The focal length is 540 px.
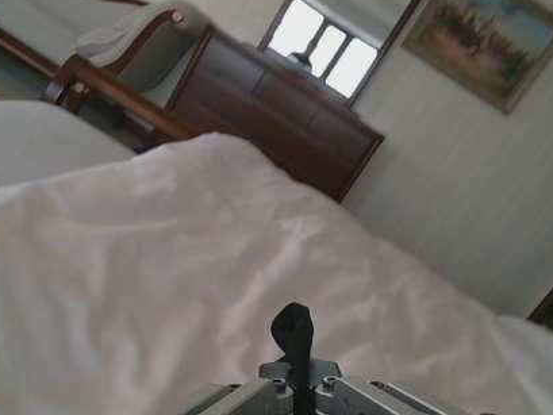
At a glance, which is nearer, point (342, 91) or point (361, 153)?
point (361, 153)

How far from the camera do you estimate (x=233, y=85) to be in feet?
9.812

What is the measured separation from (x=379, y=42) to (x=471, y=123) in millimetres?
758

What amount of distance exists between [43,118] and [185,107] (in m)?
1.707

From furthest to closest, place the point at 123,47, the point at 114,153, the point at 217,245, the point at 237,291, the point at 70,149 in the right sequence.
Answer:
1. the point at 123,47
2. the point at 114,153
3. the point at 70,149
4. the point at 217,245
5. the point at 237,291

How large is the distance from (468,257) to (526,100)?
1033mm

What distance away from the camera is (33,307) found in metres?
0.362

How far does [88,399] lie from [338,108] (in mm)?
2752

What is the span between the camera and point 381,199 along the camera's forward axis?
11.504 ft

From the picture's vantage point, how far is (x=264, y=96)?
298.8 cm

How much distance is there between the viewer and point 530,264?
3.501 m

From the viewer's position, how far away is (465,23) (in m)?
3.257

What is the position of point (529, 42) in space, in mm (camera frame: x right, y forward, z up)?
(1495, 3252, 971)

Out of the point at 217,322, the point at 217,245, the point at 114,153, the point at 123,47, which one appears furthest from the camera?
the point at 123,47

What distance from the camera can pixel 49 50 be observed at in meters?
2.756

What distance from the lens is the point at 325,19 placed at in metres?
3.311

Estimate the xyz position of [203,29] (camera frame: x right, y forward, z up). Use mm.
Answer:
(-391, 2928, 951)

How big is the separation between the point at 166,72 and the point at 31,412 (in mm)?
3049

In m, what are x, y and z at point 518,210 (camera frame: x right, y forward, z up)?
(1.550, 3.445, -0.022)

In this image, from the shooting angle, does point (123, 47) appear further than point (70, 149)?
Yes

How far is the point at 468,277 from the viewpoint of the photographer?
11.665 feet

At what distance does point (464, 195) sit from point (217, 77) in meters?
1.724

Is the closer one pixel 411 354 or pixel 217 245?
pixel 217 245
